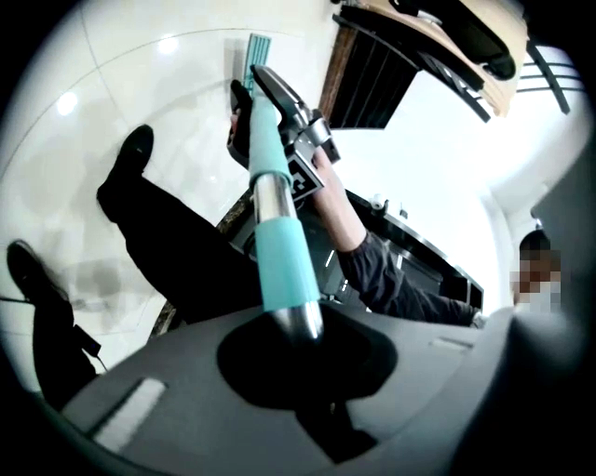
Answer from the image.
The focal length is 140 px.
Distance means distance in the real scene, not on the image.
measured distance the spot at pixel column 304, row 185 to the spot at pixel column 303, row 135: 2.8 inches
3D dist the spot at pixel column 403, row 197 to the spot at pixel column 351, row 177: 22.6 inches
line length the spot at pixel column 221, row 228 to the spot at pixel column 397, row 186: 63.8 inches
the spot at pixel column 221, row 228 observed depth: 35.2 inches
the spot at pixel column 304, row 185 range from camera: 7.3 inches
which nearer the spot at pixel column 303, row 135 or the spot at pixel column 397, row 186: the spot at pixel column 303, row 135
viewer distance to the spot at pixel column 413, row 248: 43.5 inches
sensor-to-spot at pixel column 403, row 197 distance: 45.9 inches
